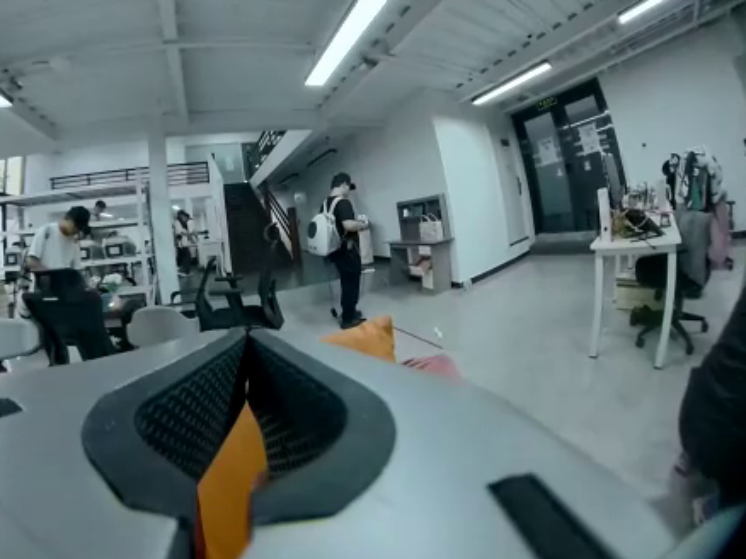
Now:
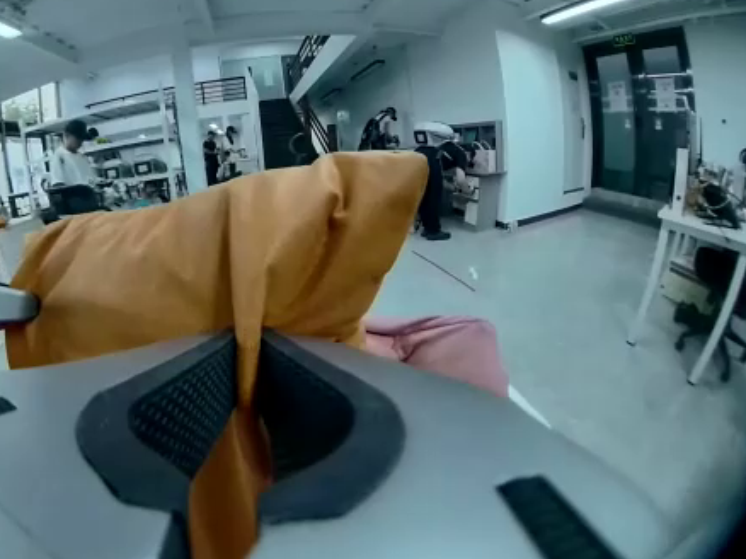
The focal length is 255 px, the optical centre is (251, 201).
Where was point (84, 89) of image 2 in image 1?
[50, 164]
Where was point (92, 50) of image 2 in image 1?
[71, 129]
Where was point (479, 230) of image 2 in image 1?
[437, 293]
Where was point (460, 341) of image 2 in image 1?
[430, 369]
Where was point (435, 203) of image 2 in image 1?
[393, 274]
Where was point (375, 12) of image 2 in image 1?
[328, 110]
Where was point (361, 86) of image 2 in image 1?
[317, 171]
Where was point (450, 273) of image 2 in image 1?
[416, 336]
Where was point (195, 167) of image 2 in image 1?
[165, 250]
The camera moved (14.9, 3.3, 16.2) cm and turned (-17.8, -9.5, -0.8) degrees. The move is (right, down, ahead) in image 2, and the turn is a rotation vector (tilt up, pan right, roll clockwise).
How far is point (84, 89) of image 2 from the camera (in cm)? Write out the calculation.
Same point in image 1: (50, 164)
Lens distortion: too large to triangulate
Depth ≈ 598.8 cm
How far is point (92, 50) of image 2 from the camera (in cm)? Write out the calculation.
Same point in image 1: (71, 129)
Lens distortion: too large to triangulate
Depth ≈ 279.1 cm
